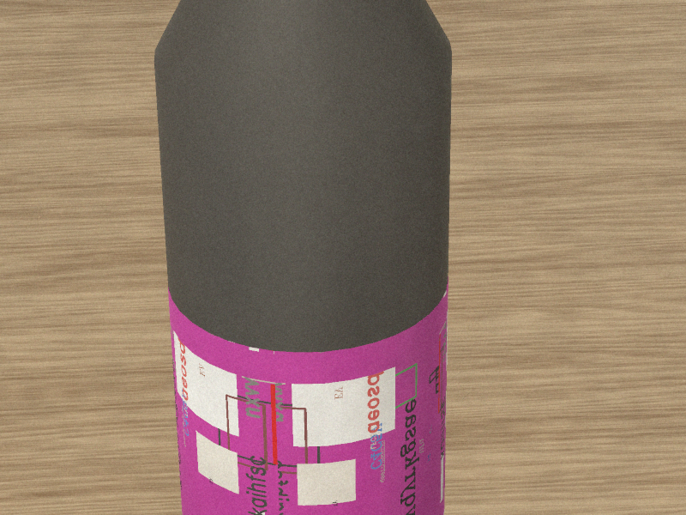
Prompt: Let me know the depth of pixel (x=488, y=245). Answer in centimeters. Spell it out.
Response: Two hundred sixty-seven centimetres

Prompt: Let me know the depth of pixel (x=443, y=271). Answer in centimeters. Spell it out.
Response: Sixty-four centimetres

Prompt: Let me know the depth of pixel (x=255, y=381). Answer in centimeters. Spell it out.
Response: Sixty-three centimetres

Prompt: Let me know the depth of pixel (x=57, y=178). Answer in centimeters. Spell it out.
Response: Two hundred eighty-three centimetres

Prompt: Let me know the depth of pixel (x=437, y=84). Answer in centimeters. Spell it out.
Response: Sixty centimetres

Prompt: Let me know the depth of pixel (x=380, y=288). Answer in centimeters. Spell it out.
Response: Sixty-two centimetres

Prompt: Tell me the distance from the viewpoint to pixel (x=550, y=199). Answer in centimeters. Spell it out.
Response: Two hundred seventy-seven centimetres

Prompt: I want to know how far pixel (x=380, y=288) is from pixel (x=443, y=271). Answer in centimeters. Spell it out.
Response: Three centimetres

